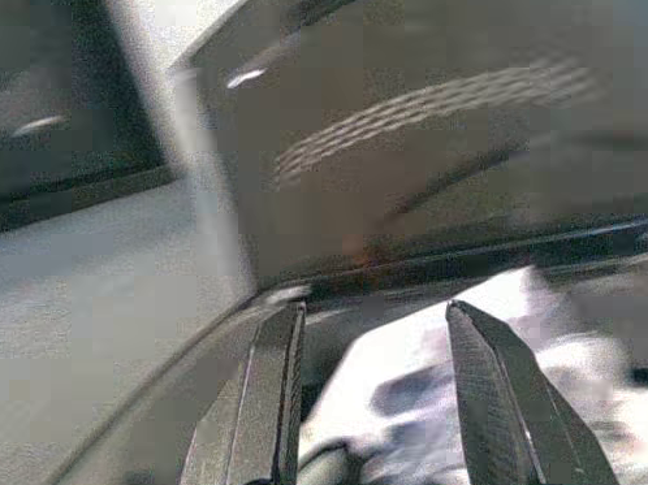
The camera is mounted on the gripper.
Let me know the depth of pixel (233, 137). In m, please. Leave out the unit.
0.606
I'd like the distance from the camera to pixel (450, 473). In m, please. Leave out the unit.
0.295
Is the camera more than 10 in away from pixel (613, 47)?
Yep.
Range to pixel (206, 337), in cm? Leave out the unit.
56.0
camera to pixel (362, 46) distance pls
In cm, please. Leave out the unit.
49.8
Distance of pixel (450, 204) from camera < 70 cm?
Yep.
